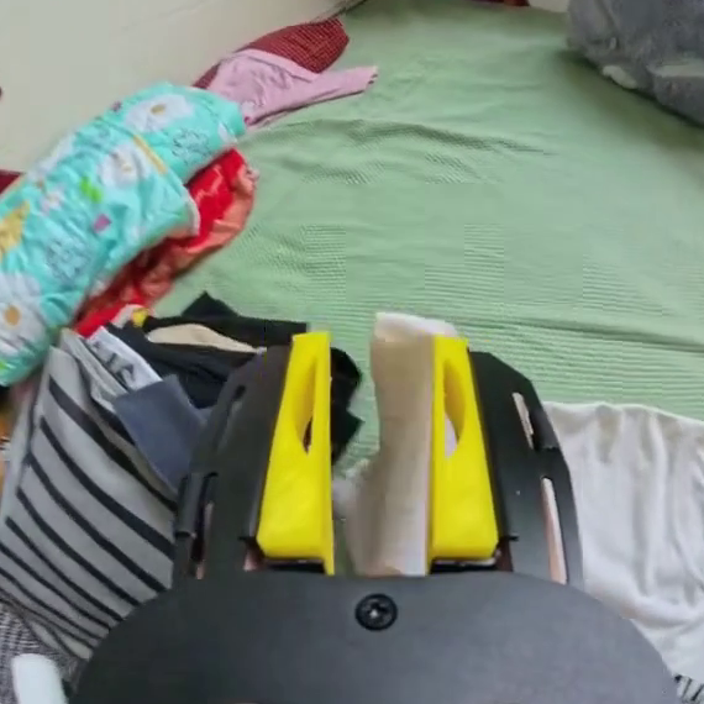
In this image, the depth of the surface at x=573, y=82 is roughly 419 millimeters.
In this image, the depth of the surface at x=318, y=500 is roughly 69 millimeters.
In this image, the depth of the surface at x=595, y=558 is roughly 201 millimeters.
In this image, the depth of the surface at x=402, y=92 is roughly 501 millimeters.
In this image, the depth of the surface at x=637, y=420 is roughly 223 millimeters.
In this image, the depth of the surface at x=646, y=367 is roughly 244 millimeters.
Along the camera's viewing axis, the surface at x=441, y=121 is 436 millimeters out.
